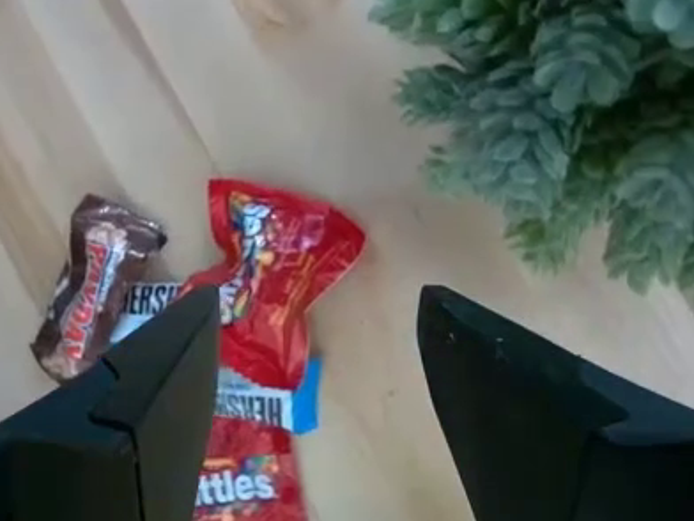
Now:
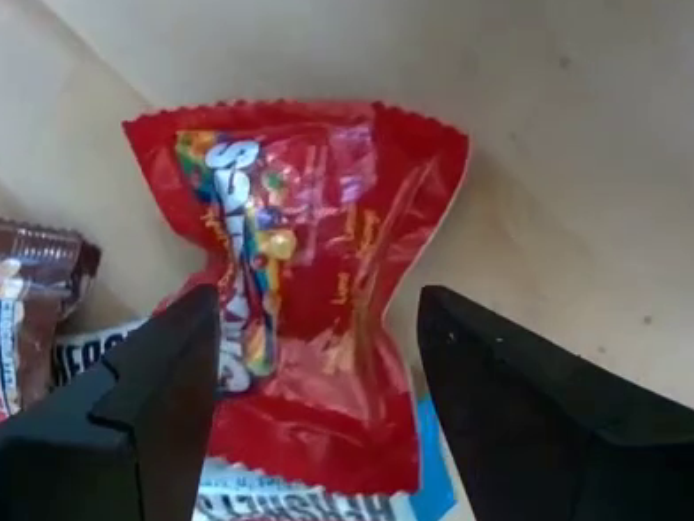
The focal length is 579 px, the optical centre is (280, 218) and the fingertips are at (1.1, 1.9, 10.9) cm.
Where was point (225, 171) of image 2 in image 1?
[250, 216]
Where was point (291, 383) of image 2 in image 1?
[250, 324]
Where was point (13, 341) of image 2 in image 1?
[113, 270]
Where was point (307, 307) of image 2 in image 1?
[270, 290]
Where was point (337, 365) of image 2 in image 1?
[275, 321]
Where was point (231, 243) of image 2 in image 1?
[242, 251]
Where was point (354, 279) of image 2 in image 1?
[296, 284]
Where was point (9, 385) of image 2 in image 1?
[102, 294]
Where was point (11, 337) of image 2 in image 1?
[113, 268]
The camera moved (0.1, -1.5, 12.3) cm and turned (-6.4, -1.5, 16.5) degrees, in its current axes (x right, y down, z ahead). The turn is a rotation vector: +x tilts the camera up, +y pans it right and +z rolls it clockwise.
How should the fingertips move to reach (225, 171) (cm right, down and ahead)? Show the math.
Match in image 1: (250, 216)
Lens distortion: small
With the camera's turn undone = (250, 216) rotated by (6.4, 1.5, -16.5) degrees = (256, 158)
Parallax in x = 256 − 225 = 31 px
Pixels from centre = 256 − 280 = -24 px
Depth = (focal length × move right − pixels from centre × move ahead) ÷ parallax = (579 × 0.1 − (-24) × 12.3) ÷ 31 = (57.9 − (-295.2)) ÷ 31 = 353.1 ÷ 31 = 11.4 cm
Right of the camera = (x − centre x) × depth ÷ focal length = (225 − 280) × 11.4 ÷ 579 = -1.1 cm
Down from the camera = (y − centre y) × depth ÷ focal length = (171 − 218) × 11.4 ÷ 579 = -0.9 cm
From the fingertips = (right, down, depth) − fingertips = (-1.1, -0.9, 11.4) − (1.1, 1.9, 10.9) = (-2.2, -2.8, 0.5) cm
Between the fingers? no
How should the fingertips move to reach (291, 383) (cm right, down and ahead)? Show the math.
Match in image 1: (250, 324)
Lens distortion: small
With the camera's turn undone = (250, 324) rotated by (6.4, 1.5, -16.5) degrees = (287, 261)
Parallax in y = 261 − 383 = -122 px
Pixels from centre = 261 − 218 = 43 px
Depth = (focal length × move down − pixels from centre × move ahead) ÷ parallax = (579 × (-1.5) − 43 × 12.3) ÷ (-122) = (-868.5 − 528.9) ÷ (-122) = -1397.4 ÷ (-122) = 11.5 cm
Right of the camera = (x − centre x) × depth ÷ focal length = (291 − 280) × 11.5 ÷ 579 = 0.2 cm
Down from the camera = (y − centre y) × depth ÷ focal length = (383 − 218) × 11.5 ÷ 579 = 3.3 cm
From the fingertips = (right, down, depth) − fingertips = (0.2, 3.3, 11.5) − (1.1, 1.9, 10.9) = (-0.9, 1.4, 0.6) cm
Between the fingers? maybe
